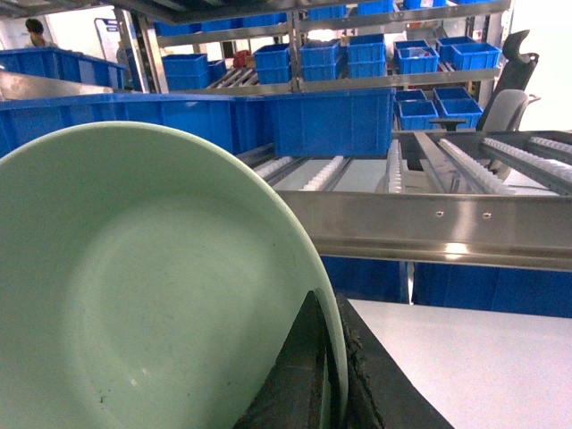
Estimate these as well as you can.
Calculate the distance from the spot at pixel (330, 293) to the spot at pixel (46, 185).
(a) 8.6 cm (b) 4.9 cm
(a)
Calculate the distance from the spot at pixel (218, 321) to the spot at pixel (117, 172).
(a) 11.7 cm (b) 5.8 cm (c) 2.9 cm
(b)
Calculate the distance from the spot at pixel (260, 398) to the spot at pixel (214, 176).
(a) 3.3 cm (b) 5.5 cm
(b)
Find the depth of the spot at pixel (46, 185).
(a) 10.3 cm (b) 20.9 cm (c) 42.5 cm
(a)
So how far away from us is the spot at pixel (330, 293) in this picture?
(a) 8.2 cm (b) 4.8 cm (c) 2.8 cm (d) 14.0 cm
(a)
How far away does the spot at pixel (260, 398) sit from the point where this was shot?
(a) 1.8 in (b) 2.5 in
(b)
